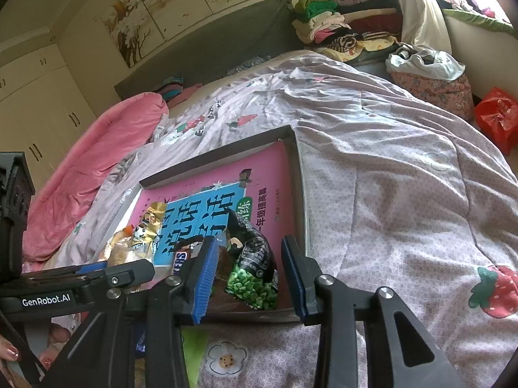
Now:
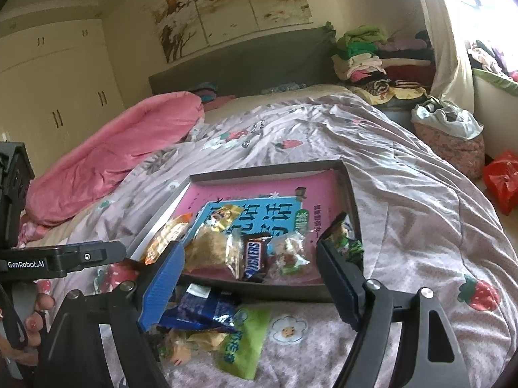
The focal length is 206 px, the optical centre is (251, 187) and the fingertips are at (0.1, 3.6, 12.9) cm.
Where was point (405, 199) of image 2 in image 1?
[380, 160]
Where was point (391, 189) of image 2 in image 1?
[360, 149]
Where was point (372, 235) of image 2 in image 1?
[336, 219]
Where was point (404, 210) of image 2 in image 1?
[380, 176]
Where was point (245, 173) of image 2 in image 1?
[191, 165]
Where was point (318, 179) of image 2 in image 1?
[267, 155]
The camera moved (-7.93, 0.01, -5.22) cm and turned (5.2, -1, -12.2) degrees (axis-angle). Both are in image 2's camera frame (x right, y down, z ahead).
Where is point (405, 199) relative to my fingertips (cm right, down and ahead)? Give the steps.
Same point in image 1: (380, 160)
Lens distortion: too large to triangulate
Estimated depth: about 21.9 cm
Right of the camera: about 20.7 cm
Down from the camera: about 1.5 cm
Offset = (right, down, depth) - fingertips = (20.7, 1.5, 21.9) - (0.1, 3.6, 12.9) = (20.6, -2.1, 9.0) cm
Would the fingertips close on that exact spot? no
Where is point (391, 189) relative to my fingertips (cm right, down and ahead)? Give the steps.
Same point in image 1: (360, 149)
Lens distortion: too large to triangulate
Estimated depth: about 25.4 cm
Right of the camera: about 20.8 cm
Down from the camera: about 0.2 cm
Offset = (right, down, depth) - fingertips = (20.8, 0.2, 25.4) - (0.1, 3.6, 12.9) = (20.7, -3.4, 12.5) cm
Would the fingertips close on that exact spot? no
